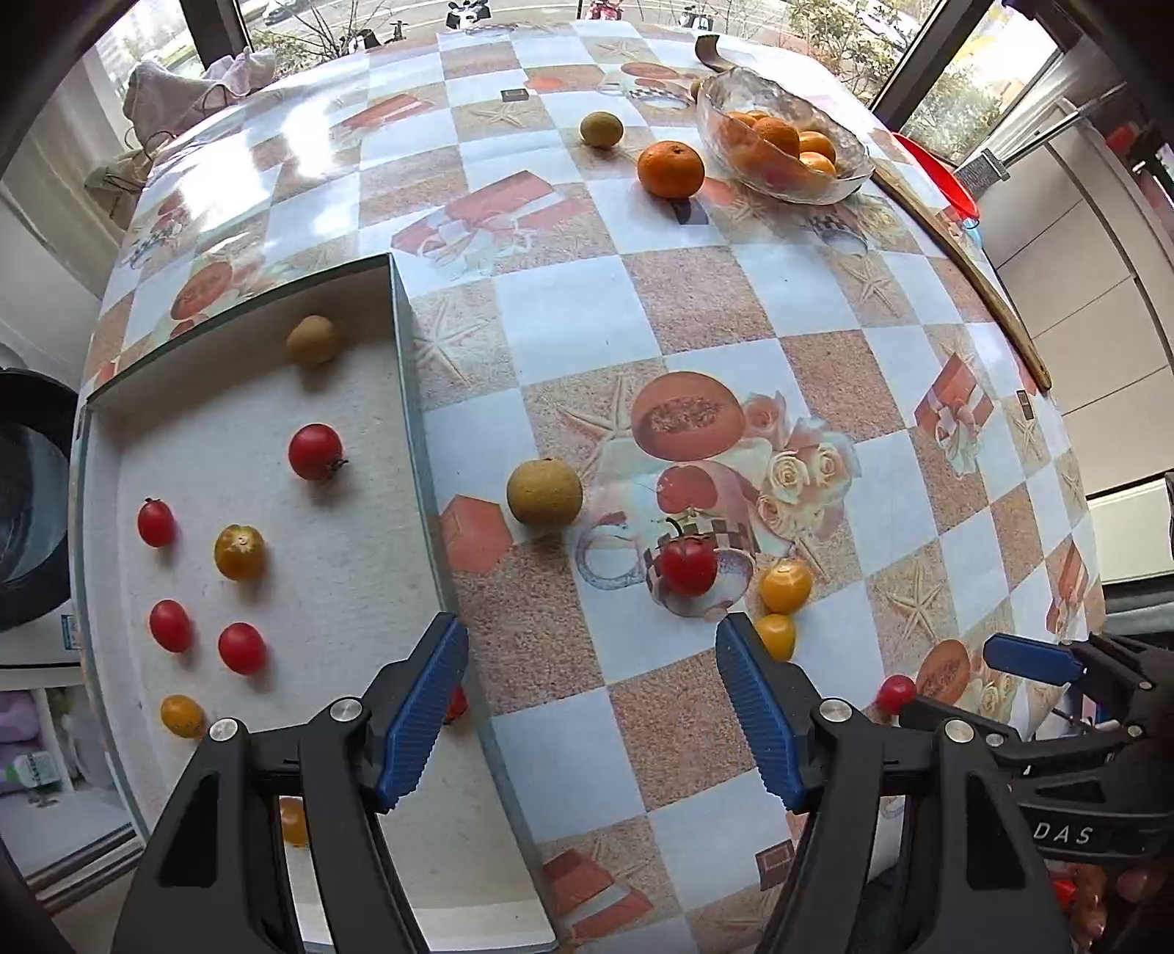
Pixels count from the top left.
> What's the brown fruit at (544, 492)'s width? Report lengths in mm. A rough figure will do.
27 millimeters, roughly.
> The red tomato at (242, 647) is how far from the camera? Report lengths in mm. A rough figure will do.
About 131 millimeters.
> How far is the brown fruit at (544, 492) to the red tomato at (242, 647)? Report lengths in mm. A rough figure will do.
Estimated: 136 millimeters.
